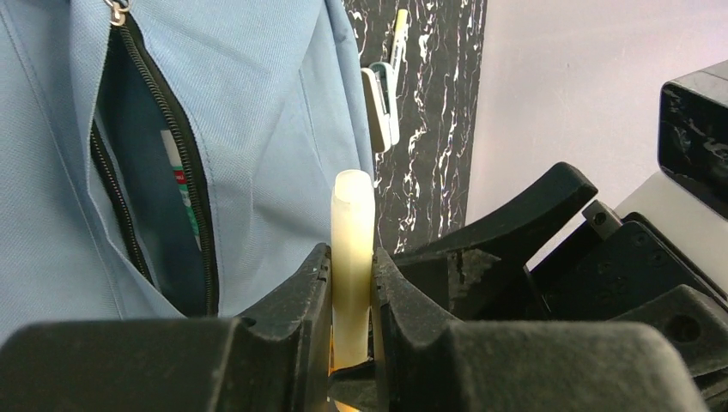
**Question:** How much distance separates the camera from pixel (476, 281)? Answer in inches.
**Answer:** Close to 6.8 inches.

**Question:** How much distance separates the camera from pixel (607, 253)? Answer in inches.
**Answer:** Close to 5.6 inches.

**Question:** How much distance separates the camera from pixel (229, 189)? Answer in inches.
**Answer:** Close to 6.9 inches.

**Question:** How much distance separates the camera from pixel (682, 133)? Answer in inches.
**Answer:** Close to 5.4 inches.

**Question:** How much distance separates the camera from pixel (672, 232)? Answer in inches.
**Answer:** Close to 5.4 inches.

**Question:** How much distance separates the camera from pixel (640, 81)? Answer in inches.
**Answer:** Close to 24.1 inches.

